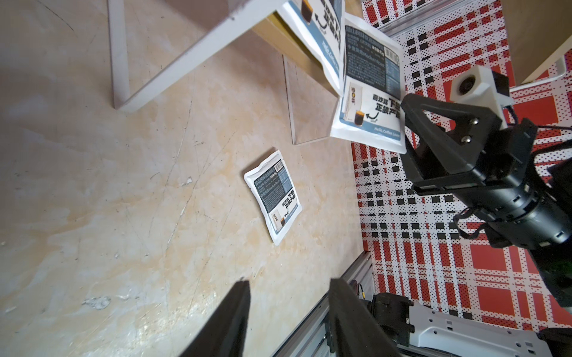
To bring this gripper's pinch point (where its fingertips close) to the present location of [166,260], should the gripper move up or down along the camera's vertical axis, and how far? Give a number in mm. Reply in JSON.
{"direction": "down", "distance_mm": 26}

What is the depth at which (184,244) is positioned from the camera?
212mm

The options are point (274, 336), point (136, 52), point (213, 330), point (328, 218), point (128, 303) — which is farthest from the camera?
point (328, 218)

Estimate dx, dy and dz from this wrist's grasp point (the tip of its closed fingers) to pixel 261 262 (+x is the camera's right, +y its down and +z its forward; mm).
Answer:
(-41, 70, 203)

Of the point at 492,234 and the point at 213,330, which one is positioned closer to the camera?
the point at 213,330

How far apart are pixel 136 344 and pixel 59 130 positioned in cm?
17.2

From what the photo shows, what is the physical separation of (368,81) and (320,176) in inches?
12.41

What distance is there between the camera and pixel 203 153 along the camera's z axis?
0.796ft

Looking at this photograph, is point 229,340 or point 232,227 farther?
point 232,227

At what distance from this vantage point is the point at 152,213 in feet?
0.629

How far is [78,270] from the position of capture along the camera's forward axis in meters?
0.148

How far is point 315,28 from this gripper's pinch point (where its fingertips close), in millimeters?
144

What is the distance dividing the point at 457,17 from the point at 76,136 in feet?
3.030

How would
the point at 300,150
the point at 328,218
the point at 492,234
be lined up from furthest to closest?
the point at 328,218
the point at 300,150
the point at 492,234

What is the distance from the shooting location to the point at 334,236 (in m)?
0.524

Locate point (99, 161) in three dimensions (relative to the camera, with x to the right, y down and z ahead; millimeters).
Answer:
(-156, -11, 165)

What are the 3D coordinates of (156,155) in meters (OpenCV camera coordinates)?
(-0.132, -0.019, 0.201)

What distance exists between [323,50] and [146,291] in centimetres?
23.6

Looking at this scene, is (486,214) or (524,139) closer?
(524,139)

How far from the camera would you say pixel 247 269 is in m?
0.276

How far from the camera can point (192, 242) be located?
0.219m

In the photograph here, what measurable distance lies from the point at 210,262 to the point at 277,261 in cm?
12.6

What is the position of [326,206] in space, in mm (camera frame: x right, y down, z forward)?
(96, 72, 507)

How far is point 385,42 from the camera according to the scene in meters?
0.220

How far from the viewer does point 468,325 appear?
0.370 metres

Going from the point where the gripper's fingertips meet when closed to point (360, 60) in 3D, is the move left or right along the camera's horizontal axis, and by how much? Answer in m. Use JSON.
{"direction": "right", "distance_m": 0.070}

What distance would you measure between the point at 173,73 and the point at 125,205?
0.383ft
